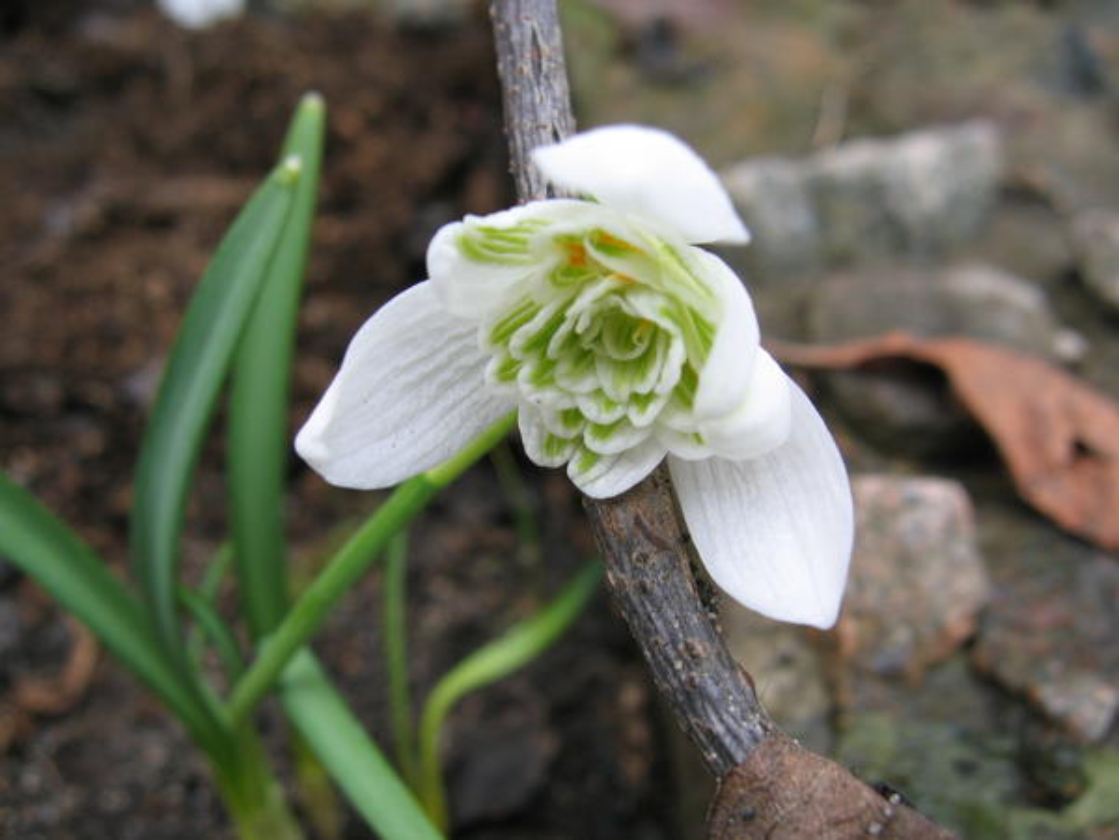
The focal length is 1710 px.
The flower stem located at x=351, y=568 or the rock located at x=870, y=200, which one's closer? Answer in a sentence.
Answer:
I'd say the flower stem.
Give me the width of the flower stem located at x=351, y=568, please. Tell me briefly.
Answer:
Around 0.003 m, I'd say.
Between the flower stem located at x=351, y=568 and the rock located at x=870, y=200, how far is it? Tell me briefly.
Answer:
Approximately 0.124 m.
